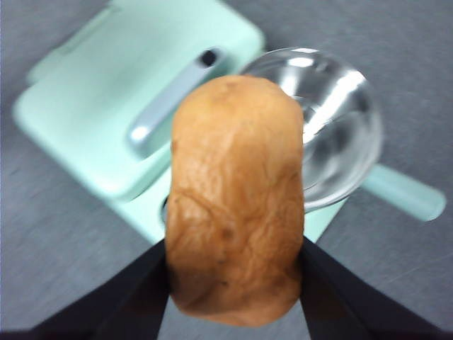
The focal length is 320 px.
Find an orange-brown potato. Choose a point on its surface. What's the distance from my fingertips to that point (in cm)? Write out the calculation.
Where the fingertips would meet: pixel (234, 245), depth ~ 12.3 cm
Orange-brown potato: pixel (235, 197), depth ~ 9.5 cm
Forward = object depth - fingertip depth = 9.5 - 12.3 = -2.8 cm
Right of the fingertips ~ 0.0 cm
Down from the fingertips ~ -2.1 cm
Total distance = sqrt(forward**2 + right**2 + down**2) = sqrt((-2.8)**2 + 0.0**2 + (-2.1)**2) = 3.5 cm
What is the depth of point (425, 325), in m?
0.067
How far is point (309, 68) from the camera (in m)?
0.310
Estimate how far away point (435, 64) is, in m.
0.480
